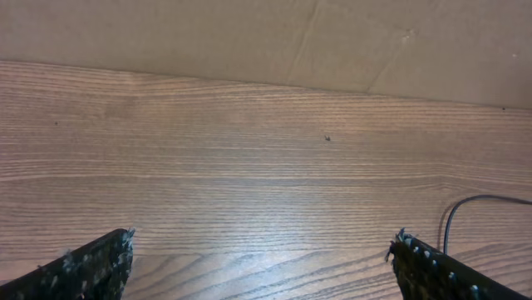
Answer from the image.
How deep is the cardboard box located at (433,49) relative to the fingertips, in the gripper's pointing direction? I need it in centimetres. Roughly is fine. 35 cm ahead.
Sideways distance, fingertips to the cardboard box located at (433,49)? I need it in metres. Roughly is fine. Approximately 0.25 m right.
